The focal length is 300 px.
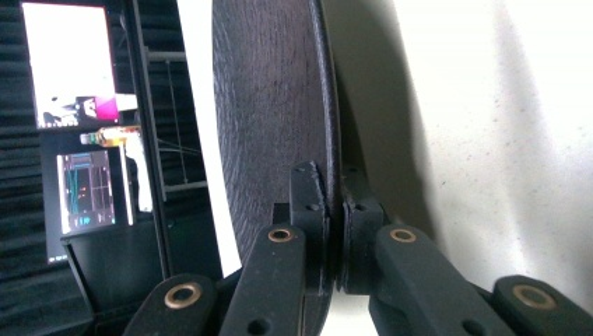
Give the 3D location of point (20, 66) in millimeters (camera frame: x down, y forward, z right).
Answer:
(-569, 1688, -1545)

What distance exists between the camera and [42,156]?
1.421 meters

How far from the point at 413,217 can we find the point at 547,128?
50 mm

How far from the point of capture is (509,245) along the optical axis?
0.275 ft

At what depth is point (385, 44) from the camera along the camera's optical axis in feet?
0.356

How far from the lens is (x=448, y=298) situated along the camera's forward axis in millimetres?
51

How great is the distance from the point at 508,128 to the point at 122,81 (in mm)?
1857

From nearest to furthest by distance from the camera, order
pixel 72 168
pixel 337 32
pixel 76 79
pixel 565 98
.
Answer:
pixel 565 98, pixel 337 32, pixel 72 168, pixel 76 79

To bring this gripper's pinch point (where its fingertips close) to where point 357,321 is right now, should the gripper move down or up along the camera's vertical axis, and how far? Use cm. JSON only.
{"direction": "down", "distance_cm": 6.9}

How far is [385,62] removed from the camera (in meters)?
0.110

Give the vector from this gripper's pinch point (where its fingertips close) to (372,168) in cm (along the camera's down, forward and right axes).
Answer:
(-0.7, 0.0, 1.9)

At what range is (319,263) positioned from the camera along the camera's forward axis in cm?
8.0

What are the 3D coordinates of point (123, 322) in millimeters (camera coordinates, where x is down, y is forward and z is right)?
(761, 1485, -851)

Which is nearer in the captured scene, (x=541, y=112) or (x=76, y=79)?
(x=541, y=112)

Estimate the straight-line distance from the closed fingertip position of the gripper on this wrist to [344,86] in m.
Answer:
0.040

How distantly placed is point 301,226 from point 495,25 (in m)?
0.072

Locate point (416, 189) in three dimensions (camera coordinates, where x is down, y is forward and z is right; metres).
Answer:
(0.008, 0.108, 0.042)

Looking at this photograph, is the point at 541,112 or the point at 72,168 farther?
the point at 72,168

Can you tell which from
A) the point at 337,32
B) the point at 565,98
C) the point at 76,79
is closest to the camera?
the point at 565,98

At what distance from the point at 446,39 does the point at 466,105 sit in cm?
2.1

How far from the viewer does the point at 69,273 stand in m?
1.631

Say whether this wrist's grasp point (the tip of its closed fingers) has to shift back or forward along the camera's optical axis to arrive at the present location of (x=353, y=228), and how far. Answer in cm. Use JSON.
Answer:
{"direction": "back", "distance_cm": 3.7}

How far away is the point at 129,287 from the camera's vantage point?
4.677ft

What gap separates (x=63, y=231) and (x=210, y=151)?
1342 mm

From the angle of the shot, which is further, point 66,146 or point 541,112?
point 66,146

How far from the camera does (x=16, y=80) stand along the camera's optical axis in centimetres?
167.4

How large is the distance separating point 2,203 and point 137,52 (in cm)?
113.1
